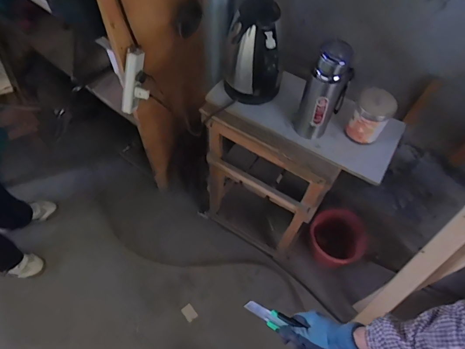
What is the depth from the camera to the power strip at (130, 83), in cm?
95.3
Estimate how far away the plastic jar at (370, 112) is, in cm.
80.5
